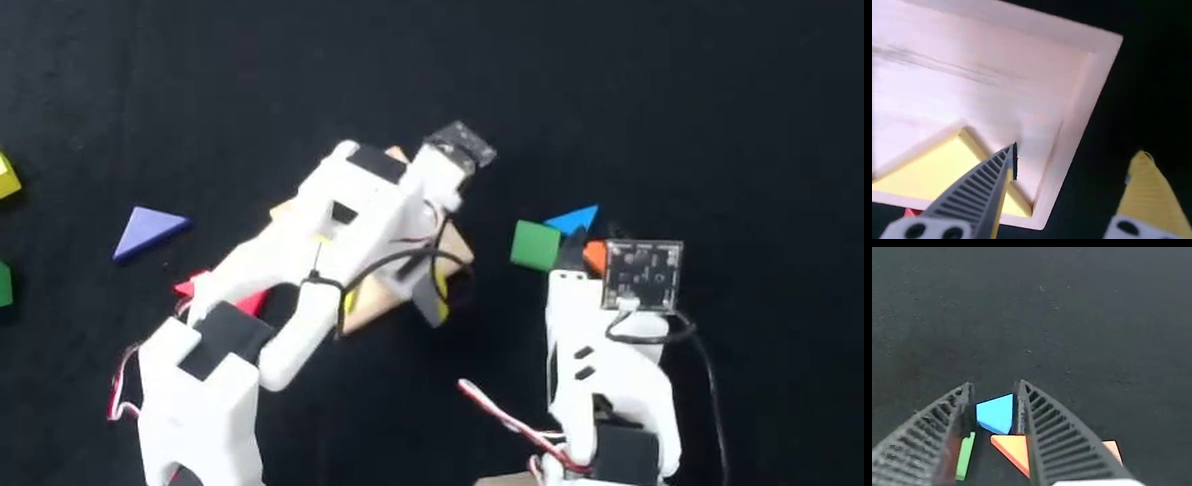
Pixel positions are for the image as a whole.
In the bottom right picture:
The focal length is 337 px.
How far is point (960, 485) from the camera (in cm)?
19.2
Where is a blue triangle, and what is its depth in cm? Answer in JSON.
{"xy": [993, 413], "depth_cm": 21.2}
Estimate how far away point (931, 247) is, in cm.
35.8
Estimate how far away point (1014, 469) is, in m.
0.197
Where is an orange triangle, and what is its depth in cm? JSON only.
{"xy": [1015, 450], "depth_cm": 19.7}
